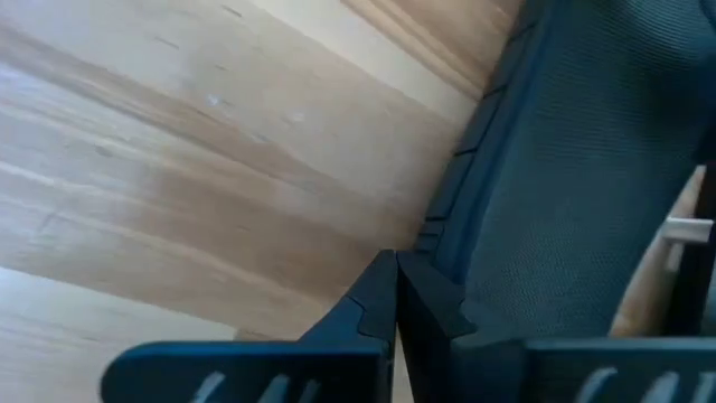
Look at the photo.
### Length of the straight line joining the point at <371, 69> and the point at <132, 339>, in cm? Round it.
It's about 11 centimetres.

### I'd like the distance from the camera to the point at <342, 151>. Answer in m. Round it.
Roughly 0.12 metres.

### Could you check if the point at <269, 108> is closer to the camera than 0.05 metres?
no

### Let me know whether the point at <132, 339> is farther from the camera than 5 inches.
no

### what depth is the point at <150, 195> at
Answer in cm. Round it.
Roughly 10 centimetres.

